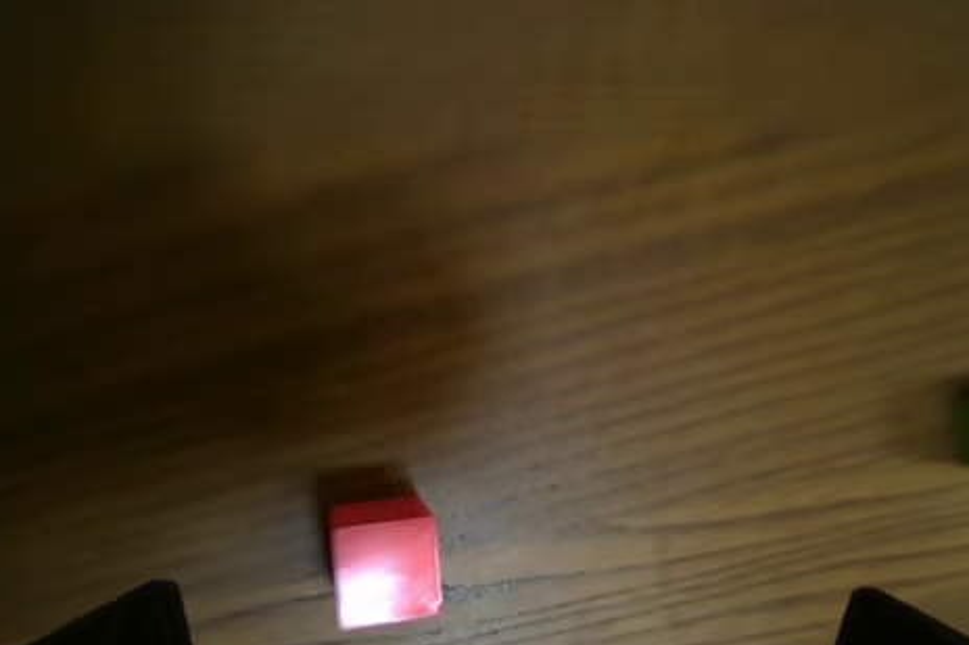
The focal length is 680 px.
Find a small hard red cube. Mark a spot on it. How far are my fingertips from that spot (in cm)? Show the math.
Where the fingertips would meet: pixel (504, 627), depth ≈ 9.6 cm
Small hard red cube: pixel (385, 531), depth ≈ 16.9 cm
Ahead = object depth - fingertip depth = 16.9 - 9.6 = 7.3 cm
Right of the fingertips ≈ -3.0 cm
Down from the fingertips ≈ 0.3 cm
Straight-line distance = √(ahead² + right² + down²) = √(7.3² + (-3.0)² + 0.3²) = 7.9 cm
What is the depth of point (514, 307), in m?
0.205
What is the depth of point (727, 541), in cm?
22.5
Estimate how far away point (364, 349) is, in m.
0.193
